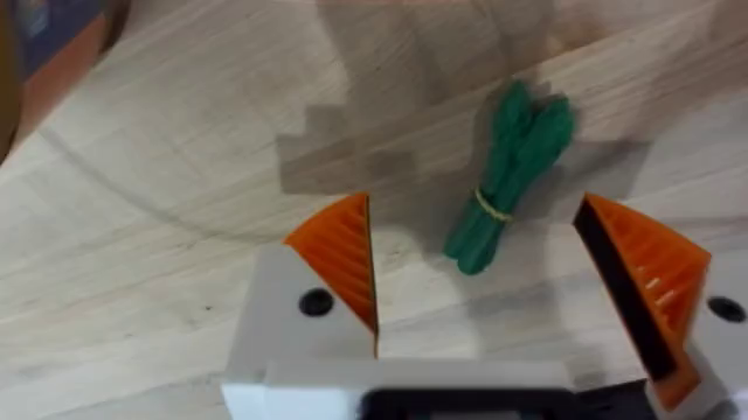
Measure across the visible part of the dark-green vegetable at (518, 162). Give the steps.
Real span ≈ 10.2 cm
Edges: (476, 273), (542, 101)
Apparent span = √((542 - 476)² + (273 - 101)²) = 184 px
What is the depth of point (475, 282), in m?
0.267
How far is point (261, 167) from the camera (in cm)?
22.7
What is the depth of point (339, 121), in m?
0.211
